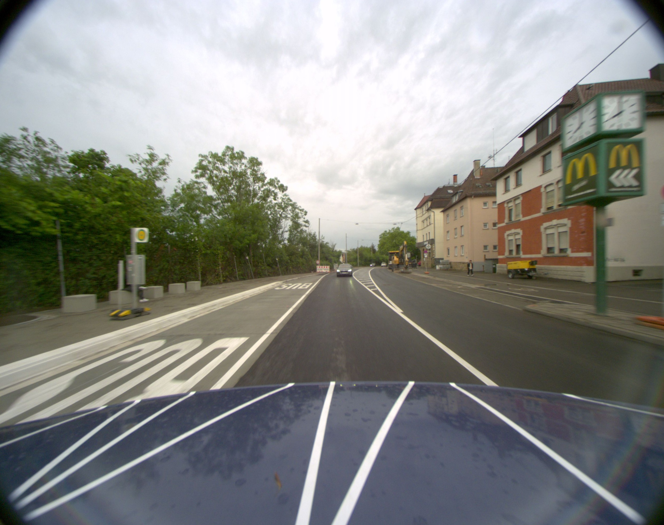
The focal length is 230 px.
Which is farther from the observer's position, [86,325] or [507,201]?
[507,201]

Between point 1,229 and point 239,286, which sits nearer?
point 1,229

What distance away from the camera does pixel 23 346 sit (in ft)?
15.3

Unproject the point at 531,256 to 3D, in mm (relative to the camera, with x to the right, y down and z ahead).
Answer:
(16348, -678, 19269)

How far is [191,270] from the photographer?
14925 mm

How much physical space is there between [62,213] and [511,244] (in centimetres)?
3013

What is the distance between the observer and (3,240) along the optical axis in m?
7.02

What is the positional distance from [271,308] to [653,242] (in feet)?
71.7

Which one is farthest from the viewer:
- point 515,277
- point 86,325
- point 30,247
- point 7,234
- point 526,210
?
point 526,210

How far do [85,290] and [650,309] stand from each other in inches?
771

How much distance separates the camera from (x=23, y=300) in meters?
7.48

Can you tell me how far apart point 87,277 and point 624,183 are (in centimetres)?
1674

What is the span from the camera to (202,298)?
11022 mm

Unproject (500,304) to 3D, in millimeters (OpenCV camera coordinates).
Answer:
(6205, 1454, 8669)

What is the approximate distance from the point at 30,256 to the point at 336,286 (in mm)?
13468

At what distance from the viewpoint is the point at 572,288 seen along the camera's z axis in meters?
12.5

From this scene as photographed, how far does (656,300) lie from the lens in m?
8.79

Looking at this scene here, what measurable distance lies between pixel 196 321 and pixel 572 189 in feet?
36.9

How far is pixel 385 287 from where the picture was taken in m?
14.8

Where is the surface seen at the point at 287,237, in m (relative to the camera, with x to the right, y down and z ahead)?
(-7.90, -4.67, 39.76)

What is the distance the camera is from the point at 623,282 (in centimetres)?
1370

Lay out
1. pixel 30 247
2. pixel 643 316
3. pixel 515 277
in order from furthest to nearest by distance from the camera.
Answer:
pixel 515 277 > pixel 30 247 > pixel 643 316
